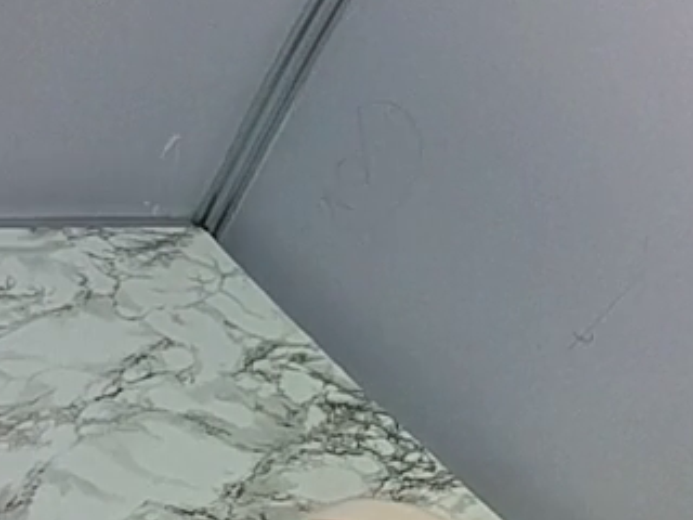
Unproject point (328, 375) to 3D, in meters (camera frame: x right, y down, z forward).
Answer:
(-0.019, 0.116, 0.733)

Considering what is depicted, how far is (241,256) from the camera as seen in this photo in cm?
90.9

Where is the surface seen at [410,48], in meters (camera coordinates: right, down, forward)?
(0.066, -0.228, 0.766)

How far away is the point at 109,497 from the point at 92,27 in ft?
1.364

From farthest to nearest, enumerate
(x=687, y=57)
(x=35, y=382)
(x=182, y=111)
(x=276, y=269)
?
(x=276, y=269) > (x=182, y=111) > (x=687, y=57) > (x=35, y=382)

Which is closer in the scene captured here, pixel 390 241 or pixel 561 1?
pixel 561 1

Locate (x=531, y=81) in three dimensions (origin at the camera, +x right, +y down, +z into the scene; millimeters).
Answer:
(180, -176, 688)

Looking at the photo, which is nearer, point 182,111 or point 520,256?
point 520,256

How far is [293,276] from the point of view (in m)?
0.861

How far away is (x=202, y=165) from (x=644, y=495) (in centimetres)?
60.8

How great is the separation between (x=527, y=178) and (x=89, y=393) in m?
0.445

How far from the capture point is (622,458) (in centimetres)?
64.3

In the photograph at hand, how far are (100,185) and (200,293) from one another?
0.540 ft

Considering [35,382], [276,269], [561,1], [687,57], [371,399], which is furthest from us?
[276,269]

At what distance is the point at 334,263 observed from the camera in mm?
828

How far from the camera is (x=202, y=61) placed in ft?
2.477

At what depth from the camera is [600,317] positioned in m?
0.655

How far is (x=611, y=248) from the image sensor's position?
2.126 feet

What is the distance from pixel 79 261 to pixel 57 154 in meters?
0.112

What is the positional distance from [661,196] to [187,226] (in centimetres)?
52.5

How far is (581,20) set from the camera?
655 mm

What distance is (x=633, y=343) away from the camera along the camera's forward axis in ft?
2.091

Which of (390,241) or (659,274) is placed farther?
(390,241)
